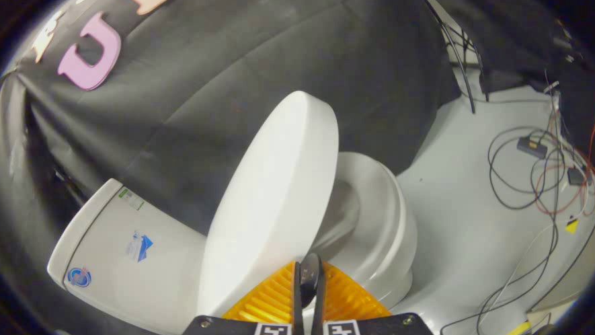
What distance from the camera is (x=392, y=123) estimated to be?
683mm

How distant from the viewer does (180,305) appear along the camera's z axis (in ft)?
0.971

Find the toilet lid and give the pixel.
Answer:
(274, 200)

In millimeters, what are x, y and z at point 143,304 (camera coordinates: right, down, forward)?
(-287, 275, 246)

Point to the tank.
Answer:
(120, 253)

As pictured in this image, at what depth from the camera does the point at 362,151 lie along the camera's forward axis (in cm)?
73.2

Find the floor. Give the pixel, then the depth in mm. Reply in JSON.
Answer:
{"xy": [469, 226], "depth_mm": 418}

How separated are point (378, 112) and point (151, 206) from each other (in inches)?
27.61

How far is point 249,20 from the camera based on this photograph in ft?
1.512

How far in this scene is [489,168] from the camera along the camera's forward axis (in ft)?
1.586

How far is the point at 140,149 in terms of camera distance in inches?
24.59

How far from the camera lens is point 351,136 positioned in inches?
27.42

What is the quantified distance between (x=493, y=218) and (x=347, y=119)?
539 mm

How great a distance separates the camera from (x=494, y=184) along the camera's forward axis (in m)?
0.436

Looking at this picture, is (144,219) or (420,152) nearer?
(144,219)

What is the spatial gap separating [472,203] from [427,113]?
0.427m

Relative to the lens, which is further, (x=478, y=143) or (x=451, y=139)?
(x=451, y=139)

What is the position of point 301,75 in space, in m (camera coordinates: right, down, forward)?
(0.009, -0.296, 0.566)

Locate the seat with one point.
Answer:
(384, 212)

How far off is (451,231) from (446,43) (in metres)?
0.812

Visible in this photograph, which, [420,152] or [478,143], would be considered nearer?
[478,143]
